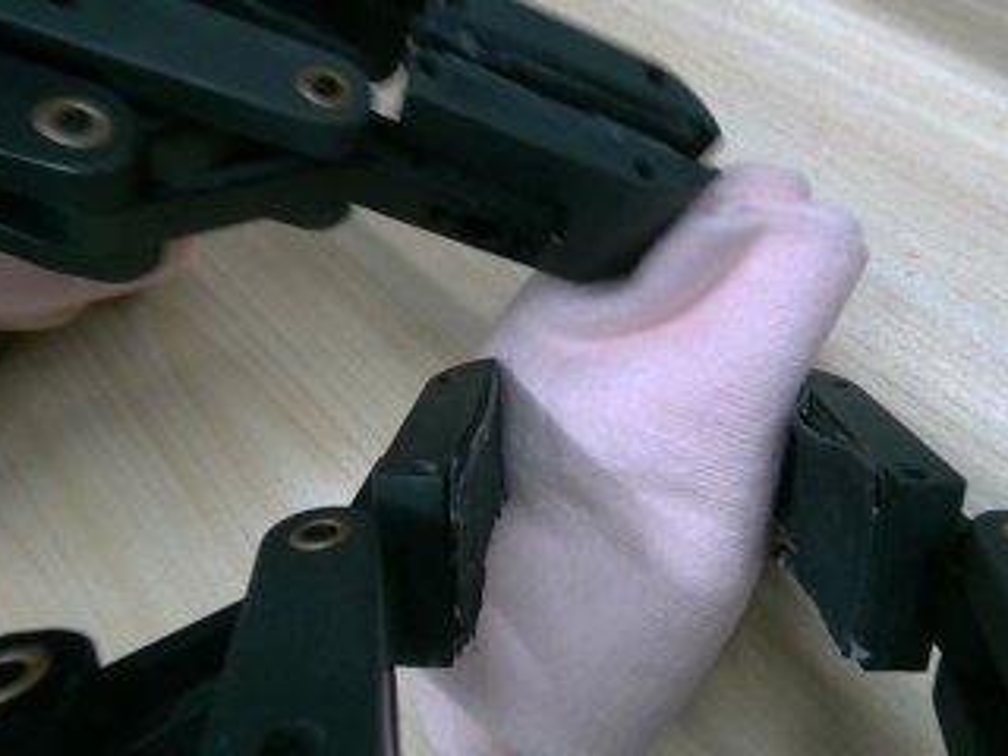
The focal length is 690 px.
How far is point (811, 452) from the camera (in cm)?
7.6
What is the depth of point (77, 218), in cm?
6.3
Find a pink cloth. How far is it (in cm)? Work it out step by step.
Pixel: (656, 360)
Opposite edges: (509, 427), (765, 515)
Apparent span = sqrt((765 - 509)^2 + (515 - 427)^2) = 271 px
Actual span ≈ 3.4 cm
Distance from the camera = focal length * actual span / apparent span = 690 * 3.4 / 271 = 8.7 cm
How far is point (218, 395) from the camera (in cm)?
14.3
